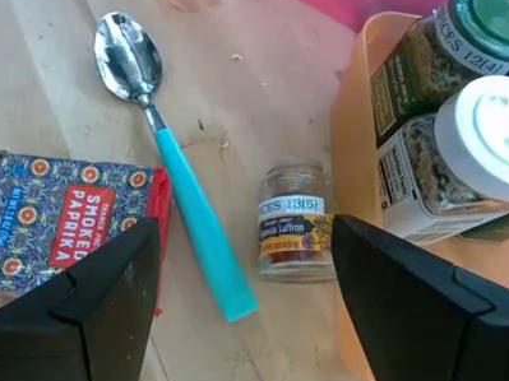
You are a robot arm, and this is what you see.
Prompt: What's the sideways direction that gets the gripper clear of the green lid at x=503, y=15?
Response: Left

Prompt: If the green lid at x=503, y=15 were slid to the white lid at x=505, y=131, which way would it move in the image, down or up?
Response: Down

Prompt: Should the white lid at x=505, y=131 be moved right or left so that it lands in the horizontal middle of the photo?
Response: Left

